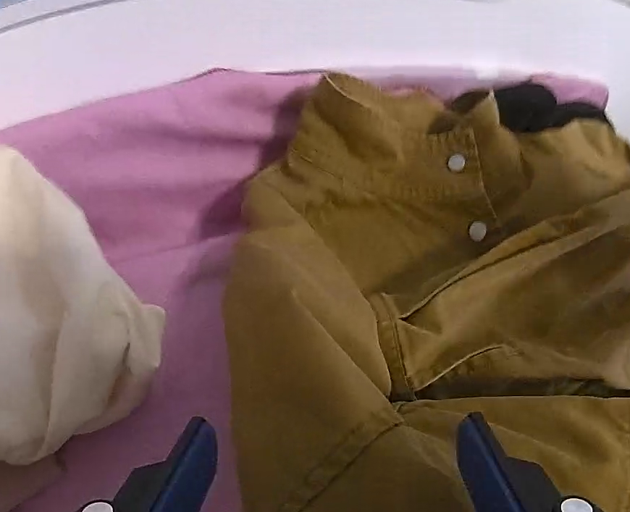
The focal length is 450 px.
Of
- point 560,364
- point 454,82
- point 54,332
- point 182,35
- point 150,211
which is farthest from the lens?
point 454,82

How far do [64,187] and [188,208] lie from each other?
93 millimetres

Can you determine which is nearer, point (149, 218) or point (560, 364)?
point (560, 364)

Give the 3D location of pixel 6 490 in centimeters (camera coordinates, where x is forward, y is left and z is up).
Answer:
(14.3, 14.0, -9.8)

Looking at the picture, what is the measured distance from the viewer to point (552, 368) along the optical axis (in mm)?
185

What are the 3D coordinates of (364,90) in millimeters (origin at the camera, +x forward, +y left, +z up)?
(292, -33, 114)

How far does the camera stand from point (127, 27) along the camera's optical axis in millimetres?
238

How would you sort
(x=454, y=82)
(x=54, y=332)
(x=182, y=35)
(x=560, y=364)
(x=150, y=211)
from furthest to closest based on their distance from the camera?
(x=454, y=82), (x=150, y=211), (x=182, y=35), (x=560, y=364), (x=54, y=332)

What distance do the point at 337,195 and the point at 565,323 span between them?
152mm

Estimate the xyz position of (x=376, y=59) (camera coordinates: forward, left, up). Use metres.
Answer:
(0.333, -0.047, 0.159)

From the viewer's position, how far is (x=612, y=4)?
0.35 m

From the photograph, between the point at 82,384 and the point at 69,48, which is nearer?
the point at 82,384

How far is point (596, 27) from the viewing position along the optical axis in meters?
0.38

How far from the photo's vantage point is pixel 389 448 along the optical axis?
4.44 inches

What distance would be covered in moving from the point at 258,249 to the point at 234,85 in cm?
15.5

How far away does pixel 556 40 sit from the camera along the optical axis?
378 mm

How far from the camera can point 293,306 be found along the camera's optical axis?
6.12 inches

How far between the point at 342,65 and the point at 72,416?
0.973 ft

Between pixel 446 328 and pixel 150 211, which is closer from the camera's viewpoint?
pixel 446 328

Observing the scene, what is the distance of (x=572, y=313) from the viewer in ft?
0.66

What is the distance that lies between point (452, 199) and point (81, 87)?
9.99 inches

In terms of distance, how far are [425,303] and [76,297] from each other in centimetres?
15.2

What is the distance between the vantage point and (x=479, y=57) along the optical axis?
0.37 metres
